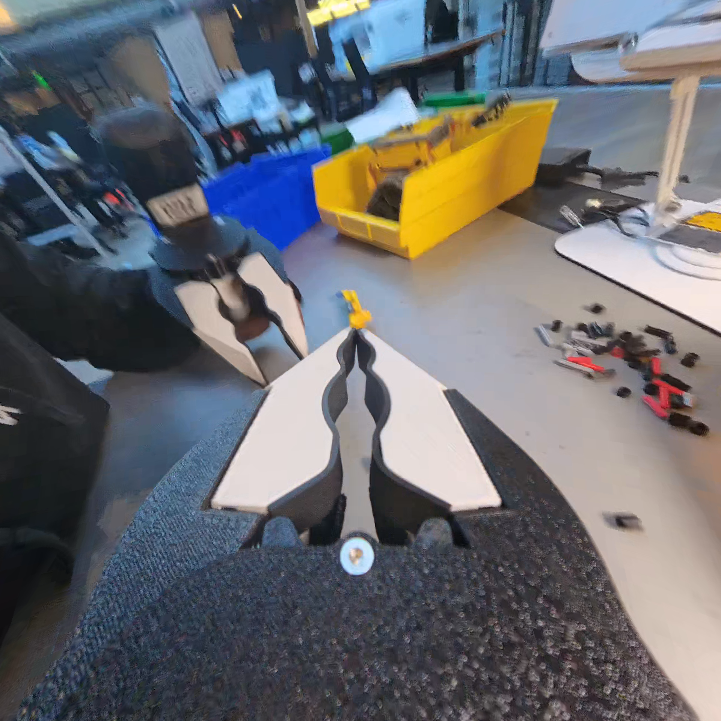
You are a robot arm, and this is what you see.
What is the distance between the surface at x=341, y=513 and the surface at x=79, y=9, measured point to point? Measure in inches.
Roughly 288 inches.
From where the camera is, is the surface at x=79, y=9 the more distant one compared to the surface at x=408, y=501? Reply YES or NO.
YES.
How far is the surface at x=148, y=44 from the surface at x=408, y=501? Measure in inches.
Roughly 303 inches.
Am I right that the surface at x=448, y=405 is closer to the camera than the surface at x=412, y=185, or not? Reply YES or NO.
YES.
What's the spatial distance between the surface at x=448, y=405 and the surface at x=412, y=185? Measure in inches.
Roughly 13 inches.
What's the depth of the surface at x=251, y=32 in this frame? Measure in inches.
Roughly 192 inches.
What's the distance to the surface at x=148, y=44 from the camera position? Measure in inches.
Roughly 189 inches.
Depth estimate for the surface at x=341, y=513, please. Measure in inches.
Roughly 8 inches.
